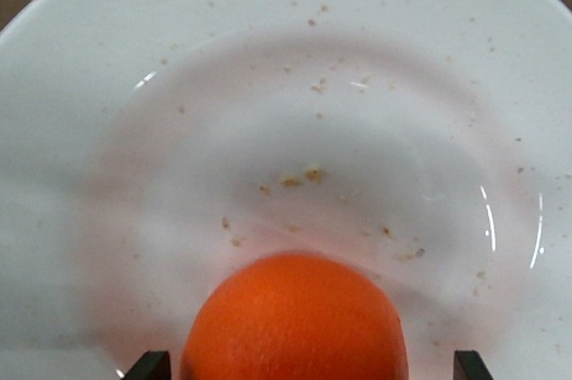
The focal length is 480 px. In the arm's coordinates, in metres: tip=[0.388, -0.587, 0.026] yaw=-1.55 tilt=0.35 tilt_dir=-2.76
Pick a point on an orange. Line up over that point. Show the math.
Orange: pixel (294, 362)
Where the gripper would land: (313, 361)
Error right in the picture ≈ -0.005 m
Error up in the picture ≈ 0.025 m
Picture right, in the arm's axes = (cos(yaw), sin(yaw)) = (cos(-1.55), sin(-1.55)) = (0.021, -1.000)
Picture up, in the arm's axes = (-sin(yaw), cos(yaw)) = (1.000, 0.021)
Move = error right * picture right + error up * picture up = -0.005 * (0.021, -1.000) + 0.025 * (1.000, 0.021) = (0.025, 0.006) m
Goal = tip + move = (0.388, -0.587) + (0.025, 0.006) = (0.413, -0.581) m
Distance to move = sqrt(0.025^2 + 0.006^2) = 0.026 m
Lined up before the move (within 0.02 m)? 0.026 >= 0.02, so no
